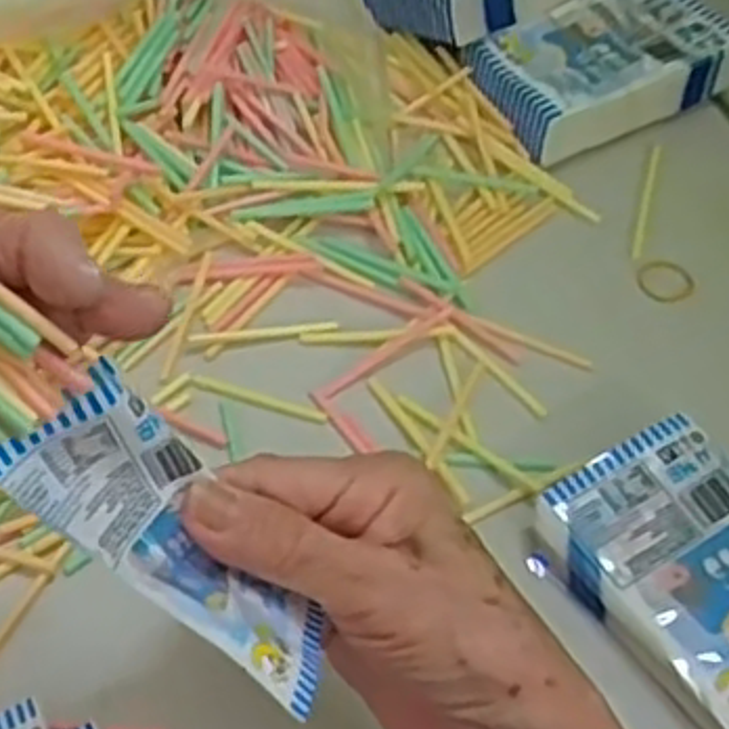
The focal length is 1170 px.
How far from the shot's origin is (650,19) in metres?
0.561

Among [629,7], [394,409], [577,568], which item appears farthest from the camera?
[629,7]

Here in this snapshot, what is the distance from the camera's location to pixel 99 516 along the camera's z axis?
11.59 inches

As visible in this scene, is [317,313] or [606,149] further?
[606,149]

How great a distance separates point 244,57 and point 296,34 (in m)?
0.034

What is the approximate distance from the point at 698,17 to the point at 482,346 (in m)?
0.198

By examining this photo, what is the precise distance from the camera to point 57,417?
11.26 inches

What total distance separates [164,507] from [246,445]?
0.132 metres

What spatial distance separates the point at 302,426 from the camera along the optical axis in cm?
44.9

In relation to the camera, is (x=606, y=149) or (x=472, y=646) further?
(x=606, y=149)

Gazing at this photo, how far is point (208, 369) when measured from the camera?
0.462 m

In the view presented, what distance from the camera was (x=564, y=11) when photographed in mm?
561

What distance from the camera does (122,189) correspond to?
0.477 m

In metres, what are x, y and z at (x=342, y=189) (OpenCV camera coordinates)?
(-0.010, -0.074, 0.509)

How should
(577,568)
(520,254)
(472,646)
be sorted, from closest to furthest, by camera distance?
(472,646) < (577,568) < (520,254)

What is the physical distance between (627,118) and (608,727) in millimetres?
295

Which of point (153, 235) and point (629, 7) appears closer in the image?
point (153, 235)

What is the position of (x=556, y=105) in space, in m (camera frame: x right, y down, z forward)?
(0.079, -0.108, 0.516)

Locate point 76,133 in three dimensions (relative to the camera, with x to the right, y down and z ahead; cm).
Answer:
(-12.0, -9.6, 48.4)

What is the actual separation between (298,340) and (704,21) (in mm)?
241

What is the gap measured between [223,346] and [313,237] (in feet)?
0.218

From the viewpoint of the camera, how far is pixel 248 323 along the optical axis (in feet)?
1.564

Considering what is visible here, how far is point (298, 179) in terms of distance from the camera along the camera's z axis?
0.511m
